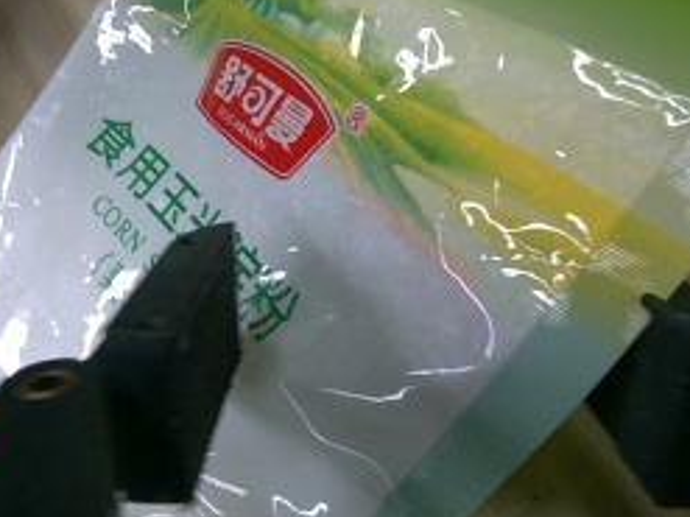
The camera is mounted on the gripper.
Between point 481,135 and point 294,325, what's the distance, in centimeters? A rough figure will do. Estimated: 5 cm.
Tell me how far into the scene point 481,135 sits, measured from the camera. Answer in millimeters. That's 104 mm.
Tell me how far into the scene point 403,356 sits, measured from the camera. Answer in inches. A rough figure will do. I'd say 3 in.
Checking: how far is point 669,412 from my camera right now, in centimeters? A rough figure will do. Estimated at 7 cm.
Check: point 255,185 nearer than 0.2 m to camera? Yes
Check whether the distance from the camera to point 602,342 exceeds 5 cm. Yes
